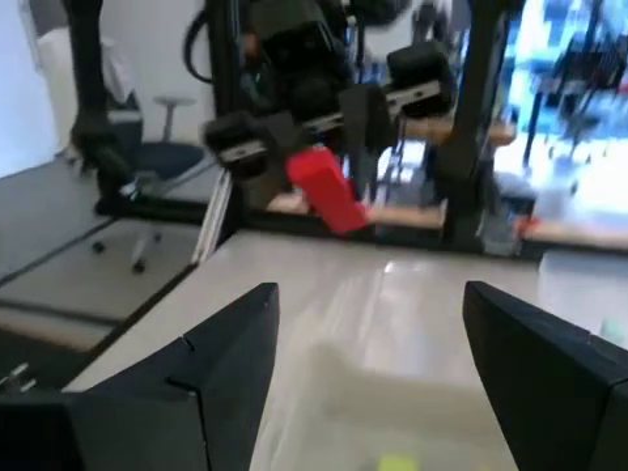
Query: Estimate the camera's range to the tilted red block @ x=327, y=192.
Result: Roughly 9.8 in
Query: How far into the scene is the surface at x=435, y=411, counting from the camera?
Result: Roughly 13.1 in
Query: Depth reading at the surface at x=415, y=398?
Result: Roughly 13.1 in
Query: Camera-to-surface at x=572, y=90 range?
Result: Roughly 130.7 in
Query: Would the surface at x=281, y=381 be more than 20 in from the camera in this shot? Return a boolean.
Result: False
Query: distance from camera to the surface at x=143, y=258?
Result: Roughly 95.4 in
